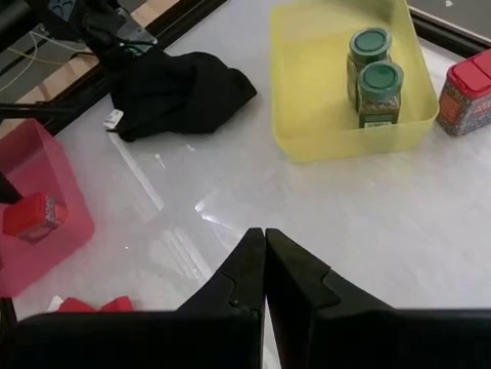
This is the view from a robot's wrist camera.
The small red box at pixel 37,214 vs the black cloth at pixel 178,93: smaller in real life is the small red box.
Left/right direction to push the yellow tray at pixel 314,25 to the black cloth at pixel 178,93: left.
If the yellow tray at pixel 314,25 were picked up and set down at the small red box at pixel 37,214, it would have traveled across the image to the left.
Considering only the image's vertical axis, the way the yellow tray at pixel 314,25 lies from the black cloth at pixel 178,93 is up.
